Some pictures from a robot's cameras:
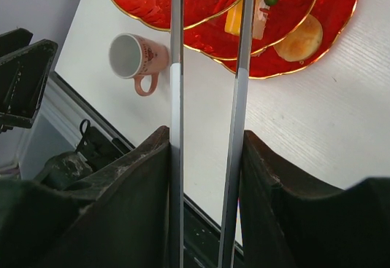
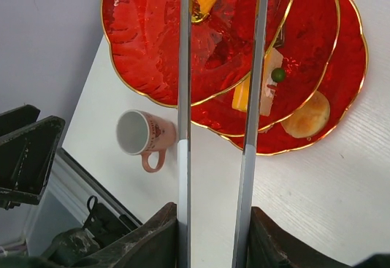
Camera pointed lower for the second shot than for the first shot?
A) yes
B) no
B
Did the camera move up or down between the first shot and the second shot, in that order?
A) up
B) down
A
